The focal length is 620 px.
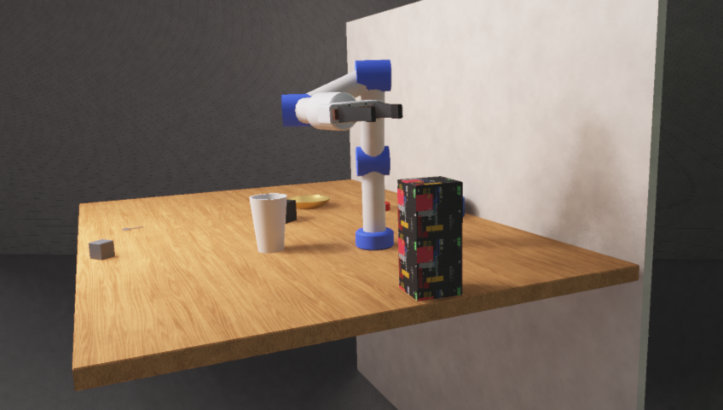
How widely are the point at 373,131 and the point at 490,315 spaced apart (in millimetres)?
627

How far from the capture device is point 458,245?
38.16 inches

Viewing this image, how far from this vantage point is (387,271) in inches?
44.45

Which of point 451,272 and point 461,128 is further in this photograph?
point 461,128

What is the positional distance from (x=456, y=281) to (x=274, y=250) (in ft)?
1.467

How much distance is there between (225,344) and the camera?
83.1 cm

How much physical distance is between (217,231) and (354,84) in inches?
21.86

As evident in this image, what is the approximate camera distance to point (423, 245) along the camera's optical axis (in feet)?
3.116

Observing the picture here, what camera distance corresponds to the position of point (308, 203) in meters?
1.713

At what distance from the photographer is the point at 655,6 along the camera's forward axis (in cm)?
103.8

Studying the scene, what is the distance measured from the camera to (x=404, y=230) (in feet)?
3.239

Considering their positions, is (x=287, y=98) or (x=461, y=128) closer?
(x=287, y=98)

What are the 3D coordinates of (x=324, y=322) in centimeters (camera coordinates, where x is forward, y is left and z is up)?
(88.7, 5.3, -16.7)

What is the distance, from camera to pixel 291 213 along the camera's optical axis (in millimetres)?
1579

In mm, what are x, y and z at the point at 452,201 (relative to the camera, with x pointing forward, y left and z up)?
(953, -139, 6)

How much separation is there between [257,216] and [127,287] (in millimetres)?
295

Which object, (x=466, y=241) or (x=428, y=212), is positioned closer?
(x=428, y=212)
